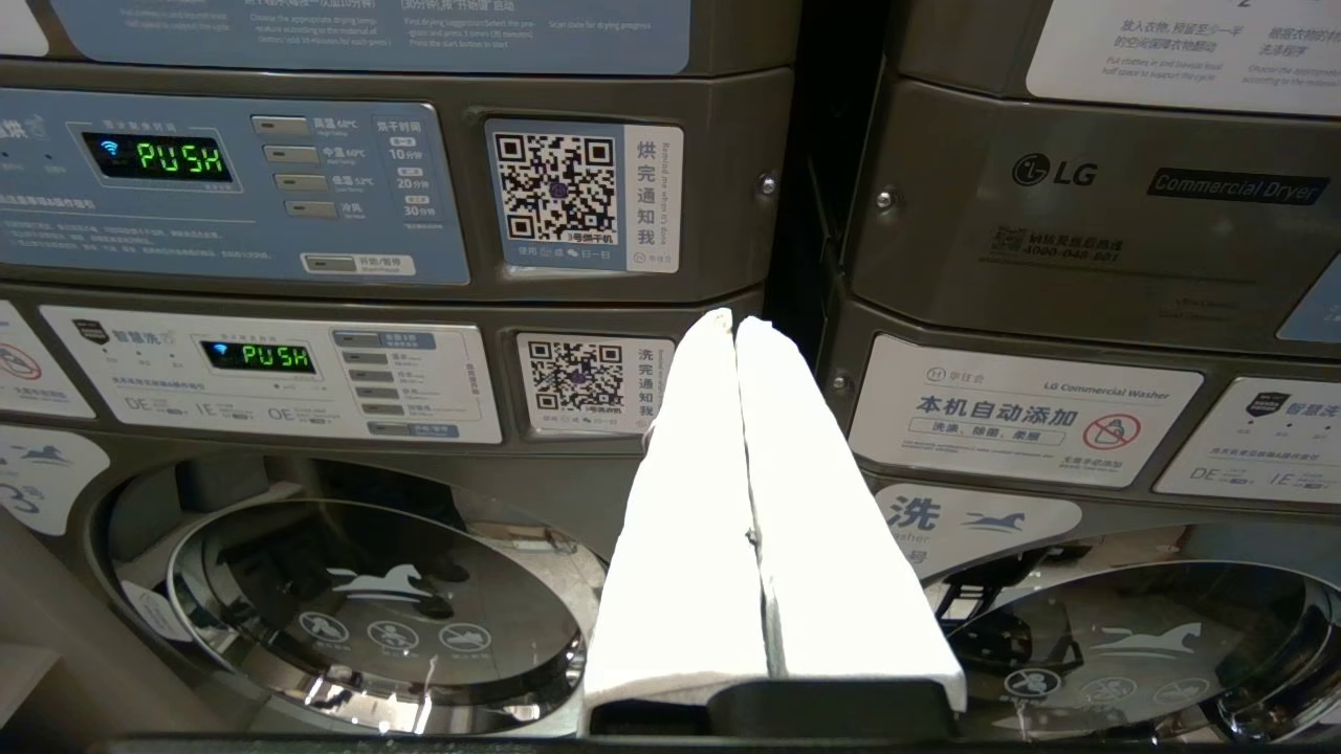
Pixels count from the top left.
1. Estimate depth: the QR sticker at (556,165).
Estimated at 35.2 centimeters.
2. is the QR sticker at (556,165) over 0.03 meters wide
yes
